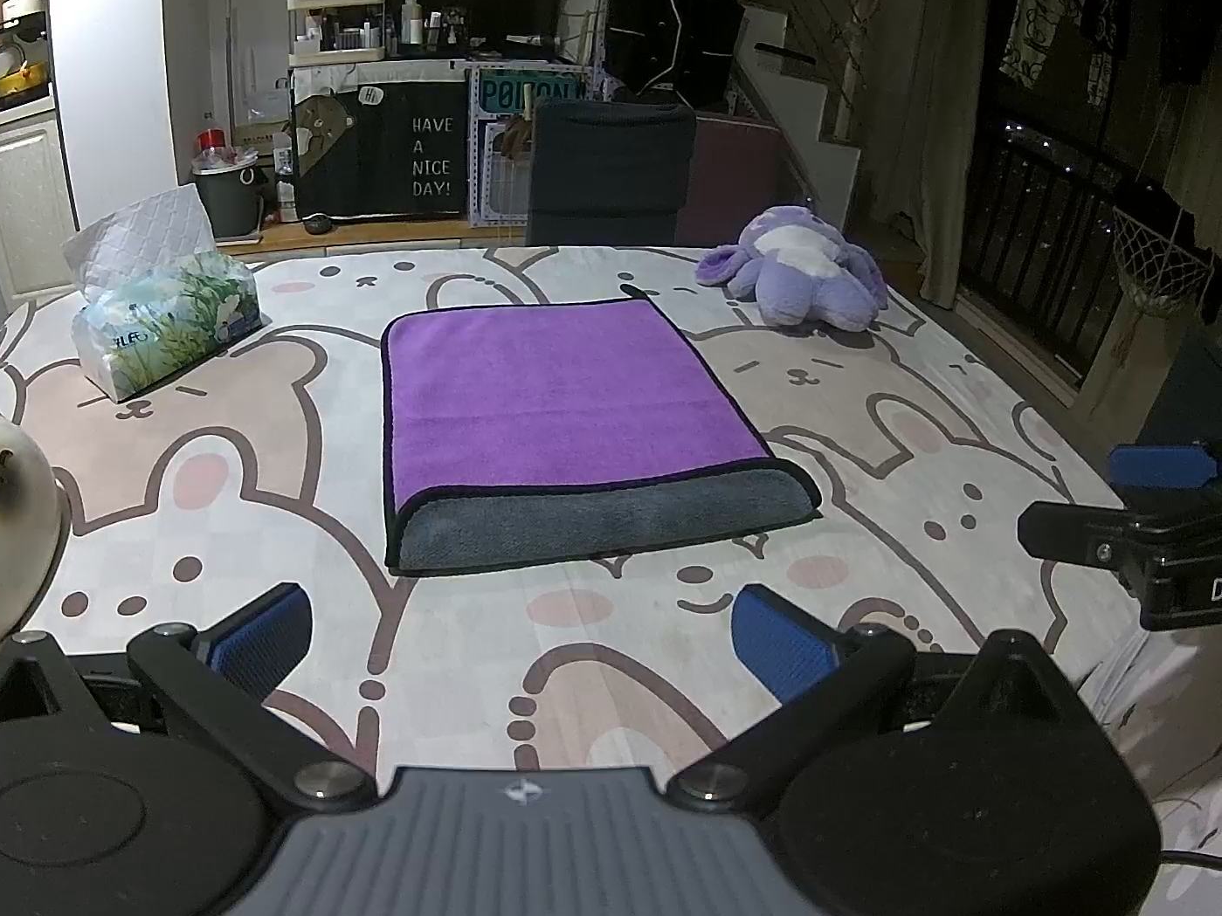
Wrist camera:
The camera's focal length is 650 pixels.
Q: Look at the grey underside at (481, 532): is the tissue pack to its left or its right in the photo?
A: Left
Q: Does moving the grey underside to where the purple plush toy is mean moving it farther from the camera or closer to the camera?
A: Farther
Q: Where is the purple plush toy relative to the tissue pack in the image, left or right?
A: Right
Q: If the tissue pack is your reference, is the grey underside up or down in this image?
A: Down
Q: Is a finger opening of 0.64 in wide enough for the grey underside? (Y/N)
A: N
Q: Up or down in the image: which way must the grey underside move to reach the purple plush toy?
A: Up
